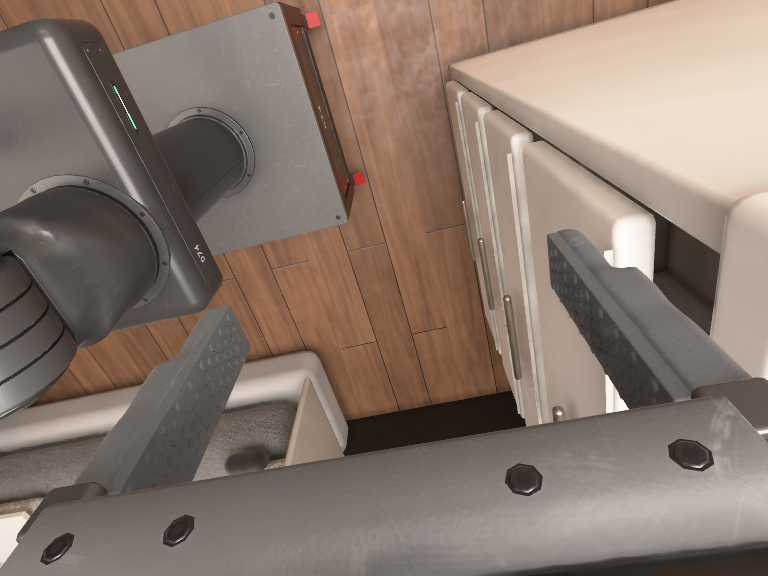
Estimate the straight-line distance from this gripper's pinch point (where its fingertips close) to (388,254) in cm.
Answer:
127.3

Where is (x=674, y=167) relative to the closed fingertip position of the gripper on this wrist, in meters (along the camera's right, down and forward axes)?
(0.163, -0.070, 0.094)

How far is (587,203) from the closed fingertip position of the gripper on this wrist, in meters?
0.226

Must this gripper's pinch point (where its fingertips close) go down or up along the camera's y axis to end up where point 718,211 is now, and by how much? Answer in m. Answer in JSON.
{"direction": "up", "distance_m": 0.039}

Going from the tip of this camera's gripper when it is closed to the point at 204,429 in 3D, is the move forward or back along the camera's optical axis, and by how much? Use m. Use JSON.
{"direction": "back", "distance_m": 0.028}

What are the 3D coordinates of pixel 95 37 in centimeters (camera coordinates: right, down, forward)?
(-30.2, -26.2, 46.0)

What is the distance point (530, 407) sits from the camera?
842mm

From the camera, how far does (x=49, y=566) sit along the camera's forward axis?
0.215 ft

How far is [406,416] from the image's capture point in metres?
1.725

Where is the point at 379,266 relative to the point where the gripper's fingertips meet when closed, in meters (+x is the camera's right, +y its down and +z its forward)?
(-0.016, -0.073, 1.290)

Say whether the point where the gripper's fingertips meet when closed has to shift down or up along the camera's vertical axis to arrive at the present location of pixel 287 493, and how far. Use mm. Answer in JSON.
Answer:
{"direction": "down", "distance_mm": 28}

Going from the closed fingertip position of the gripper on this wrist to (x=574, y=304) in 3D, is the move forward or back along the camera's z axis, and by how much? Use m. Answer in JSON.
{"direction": "back", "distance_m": 0.030}

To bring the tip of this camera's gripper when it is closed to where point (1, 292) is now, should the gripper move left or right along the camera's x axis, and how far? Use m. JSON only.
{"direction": "left", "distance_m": 0.291}

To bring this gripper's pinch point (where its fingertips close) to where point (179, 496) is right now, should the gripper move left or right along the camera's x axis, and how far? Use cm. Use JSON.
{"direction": "left", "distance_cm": 3.4}

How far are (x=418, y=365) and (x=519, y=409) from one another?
2.140 ft

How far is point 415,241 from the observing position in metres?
1.399

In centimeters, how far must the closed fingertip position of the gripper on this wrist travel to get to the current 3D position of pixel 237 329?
5.6

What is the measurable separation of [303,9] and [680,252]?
1.234 m

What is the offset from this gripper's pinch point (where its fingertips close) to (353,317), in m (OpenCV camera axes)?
(-0.108, 0.101, 1.390)

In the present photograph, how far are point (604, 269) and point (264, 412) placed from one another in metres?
1.422
